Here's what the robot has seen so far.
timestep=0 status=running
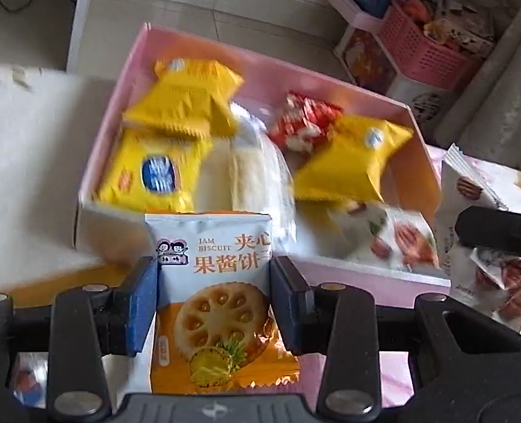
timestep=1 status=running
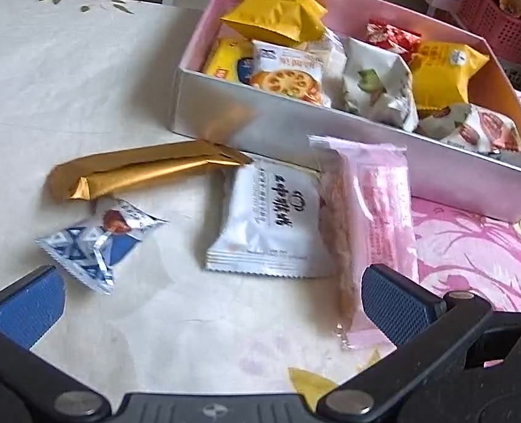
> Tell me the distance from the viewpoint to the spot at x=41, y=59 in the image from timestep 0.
About 76cm from the camera.
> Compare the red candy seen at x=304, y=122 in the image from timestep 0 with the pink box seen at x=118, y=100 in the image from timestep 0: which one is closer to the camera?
Pretty sure it's the pink box.
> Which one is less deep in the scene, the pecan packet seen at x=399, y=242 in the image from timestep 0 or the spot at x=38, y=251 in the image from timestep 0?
The spot at x=38, y=251 in the image from timestep 0, it seems.
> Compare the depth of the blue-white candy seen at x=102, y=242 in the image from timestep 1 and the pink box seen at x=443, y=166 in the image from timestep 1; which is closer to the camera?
The blue-white candy, by the look of it.
